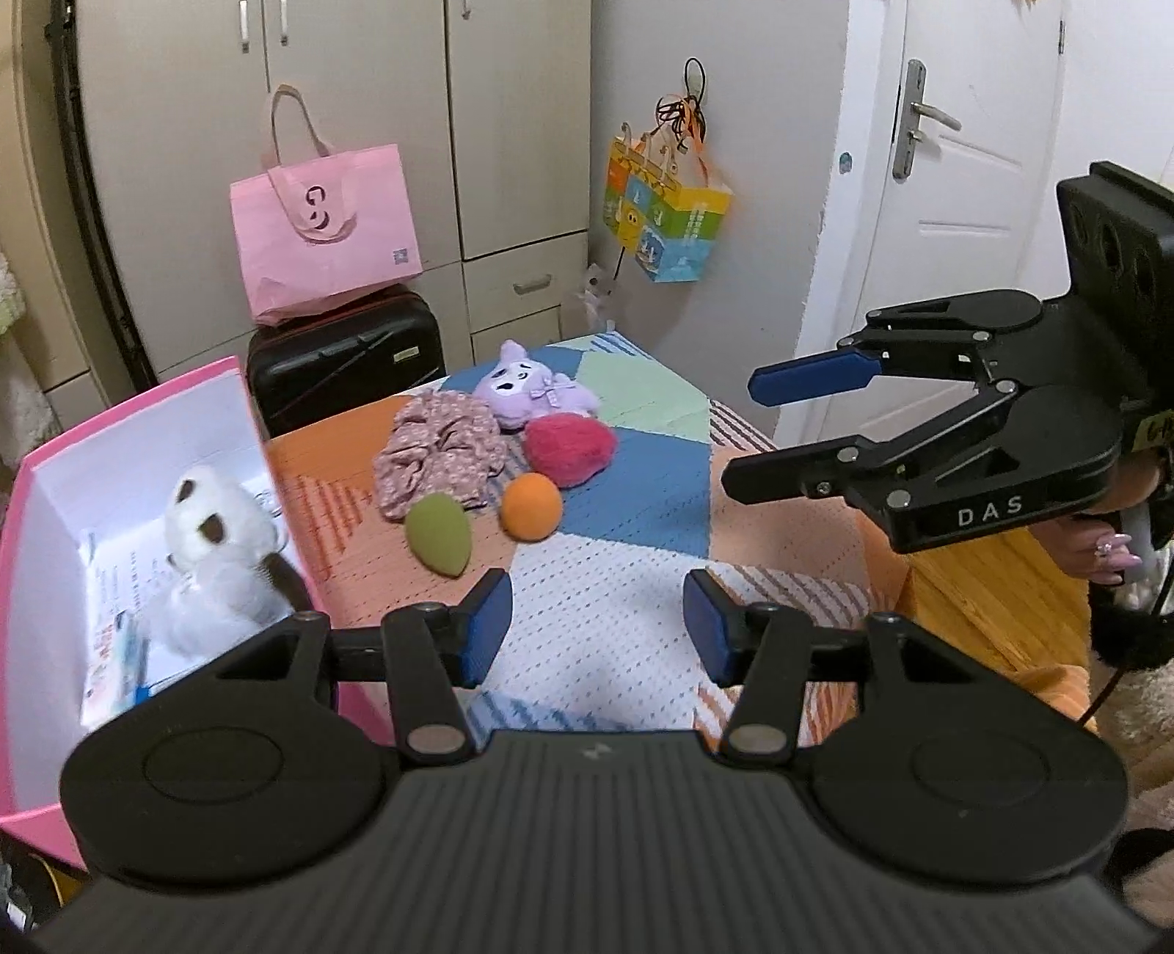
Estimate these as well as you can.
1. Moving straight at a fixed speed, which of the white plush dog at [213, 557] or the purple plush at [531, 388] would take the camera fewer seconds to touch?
the white plush dog
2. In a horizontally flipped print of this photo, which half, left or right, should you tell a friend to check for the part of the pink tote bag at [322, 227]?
right
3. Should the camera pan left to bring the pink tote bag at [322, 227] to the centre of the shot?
yes
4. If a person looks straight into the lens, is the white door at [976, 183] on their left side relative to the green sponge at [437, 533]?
yes
